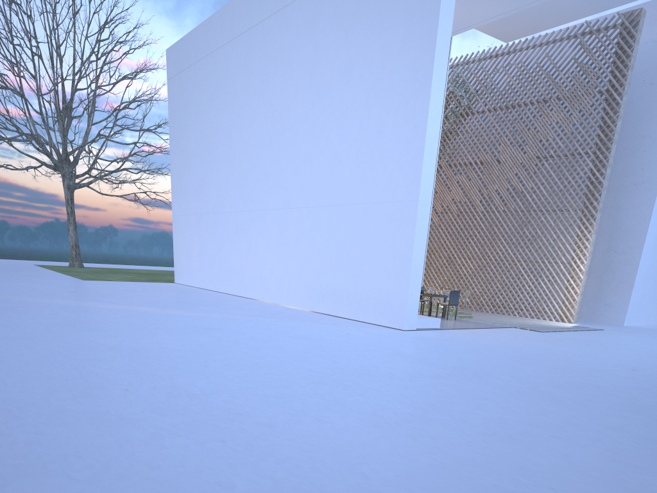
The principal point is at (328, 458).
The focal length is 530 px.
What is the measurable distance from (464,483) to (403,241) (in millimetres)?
4804

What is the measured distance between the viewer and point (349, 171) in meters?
6.54

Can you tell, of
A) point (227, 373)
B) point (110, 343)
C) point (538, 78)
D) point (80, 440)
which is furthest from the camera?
point (538, 78)

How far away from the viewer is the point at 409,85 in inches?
219

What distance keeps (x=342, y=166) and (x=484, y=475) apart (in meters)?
5.96

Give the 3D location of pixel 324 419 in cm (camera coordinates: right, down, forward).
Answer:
(-2, -19, 259)

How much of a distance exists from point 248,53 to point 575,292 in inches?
246

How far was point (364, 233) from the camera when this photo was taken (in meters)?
6.51

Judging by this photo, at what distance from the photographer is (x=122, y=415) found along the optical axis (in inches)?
96.0

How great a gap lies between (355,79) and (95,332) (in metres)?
4.39

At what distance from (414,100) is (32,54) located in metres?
14.4

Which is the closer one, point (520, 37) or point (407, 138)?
point (407, 138)

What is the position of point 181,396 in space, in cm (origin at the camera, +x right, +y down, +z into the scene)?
(-79, -33, 282)

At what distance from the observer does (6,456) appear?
1896 millimetres

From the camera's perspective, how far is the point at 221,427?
2362 millimetres

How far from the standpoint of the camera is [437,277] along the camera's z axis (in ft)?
33.8

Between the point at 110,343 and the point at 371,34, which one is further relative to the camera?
the point at 371,34

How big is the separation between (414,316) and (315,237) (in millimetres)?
2142

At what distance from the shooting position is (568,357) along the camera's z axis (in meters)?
5.03

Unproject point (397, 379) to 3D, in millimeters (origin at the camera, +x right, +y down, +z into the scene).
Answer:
(468, -537, 3582)

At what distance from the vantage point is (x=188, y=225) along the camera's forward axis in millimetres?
10813

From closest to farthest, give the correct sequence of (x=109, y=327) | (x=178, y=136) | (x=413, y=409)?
(x=413, y=409), (x=109, y=327), (x=178, y=136)

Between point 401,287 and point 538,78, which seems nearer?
point 401,287
